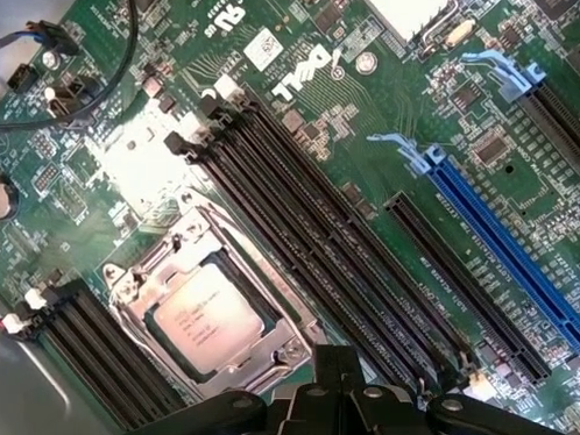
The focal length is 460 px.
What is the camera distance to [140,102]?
0.203 m

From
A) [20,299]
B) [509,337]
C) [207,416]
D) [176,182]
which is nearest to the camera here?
[207,416]

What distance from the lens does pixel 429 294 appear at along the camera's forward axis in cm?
18.3

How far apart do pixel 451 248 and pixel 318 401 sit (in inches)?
3.81

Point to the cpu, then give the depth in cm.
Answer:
[207, 321], 20.2 cm

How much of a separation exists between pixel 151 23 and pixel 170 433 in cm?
16.8

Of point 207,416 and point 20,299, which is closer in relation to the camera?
point 207,416

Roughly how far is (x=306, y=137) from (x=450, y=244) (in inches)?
2.80

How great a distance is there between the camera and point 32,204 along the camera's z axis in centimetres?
22.6

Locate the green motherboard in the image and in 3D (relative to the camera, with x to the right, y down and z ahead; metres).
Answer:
[309, 62], at (0.008, -0.061, 0.183)

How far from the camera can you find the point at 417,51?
0.564 feet

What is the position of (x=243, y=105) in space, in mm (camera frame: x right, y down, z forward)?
(-18, -43, 179)

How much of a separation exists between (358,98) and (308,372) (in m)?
0.118

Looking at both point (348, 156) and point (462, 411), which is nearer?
point (462, 411)

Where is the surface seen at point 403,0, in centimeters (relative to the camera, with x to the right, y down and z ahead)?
(3.9, -7.5, 16.1)

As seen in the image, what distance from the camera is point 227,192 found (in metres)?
0.192

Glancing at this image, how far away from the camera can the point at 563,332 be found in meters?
0.163

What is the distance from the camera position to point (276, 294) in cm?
19.7

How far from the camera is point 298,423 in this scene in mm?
94

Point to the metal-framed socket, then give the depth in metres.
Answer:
(164, 261), 0.207 metres
